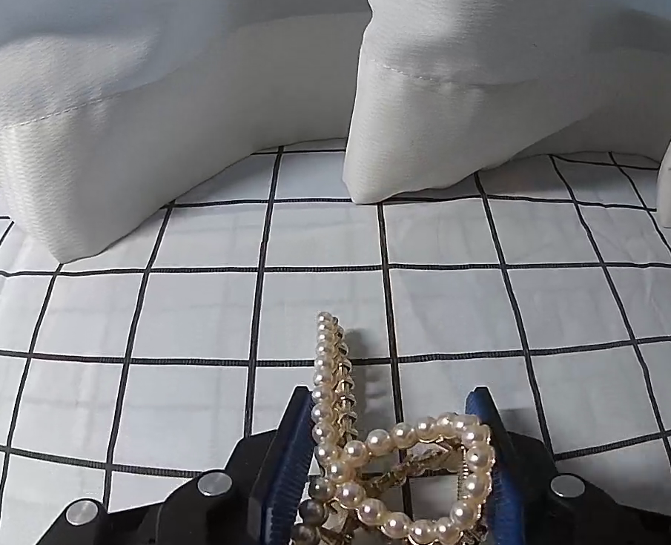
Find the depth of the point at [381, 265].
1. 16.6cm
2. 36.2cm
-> 1. 16.6cm
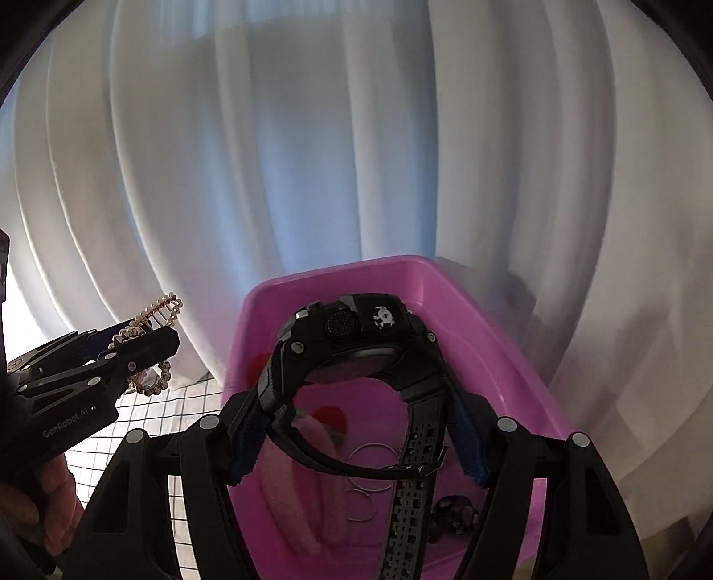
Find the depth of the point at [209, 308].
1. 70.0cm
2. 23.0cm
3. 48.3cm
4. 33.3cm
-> 4. 33.3cm
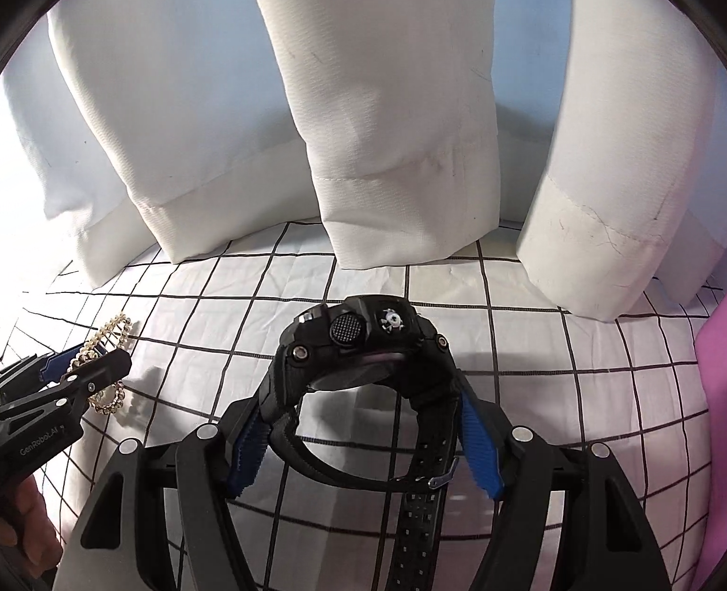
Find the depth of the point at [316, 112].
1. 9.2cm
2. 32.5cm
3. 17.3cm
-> 1. 9.2cm
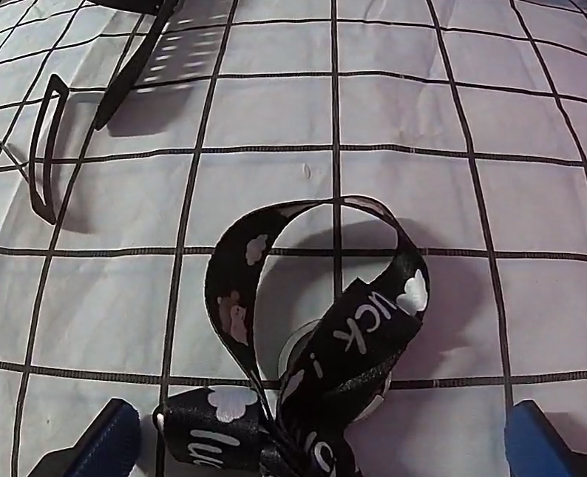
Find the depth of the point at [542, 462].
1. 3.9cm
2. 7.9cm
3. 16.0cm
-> 2. 7.9cm
